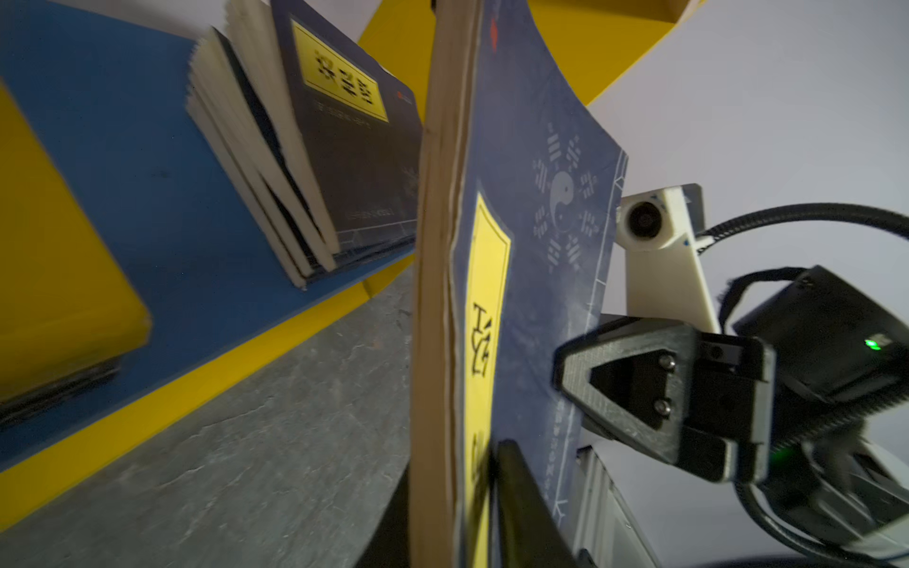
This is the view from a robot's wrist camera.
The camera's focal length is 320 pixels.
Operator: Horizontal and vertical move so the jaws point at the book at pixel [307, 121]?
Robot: Left 3.1 in; up 3.2 in.
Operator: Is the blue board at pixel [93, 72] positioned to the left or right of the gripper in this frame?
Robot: Left.
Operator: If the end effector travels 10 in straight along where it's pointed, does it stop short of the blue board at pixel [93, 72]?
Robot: No.
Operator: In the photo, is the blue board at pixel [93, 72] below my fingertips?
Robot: No.
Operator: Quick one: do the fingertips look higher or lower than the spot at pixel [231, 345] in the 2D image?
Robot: Lower.
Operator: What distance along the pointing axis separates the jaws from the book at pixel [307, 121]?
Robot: 5.0 in.
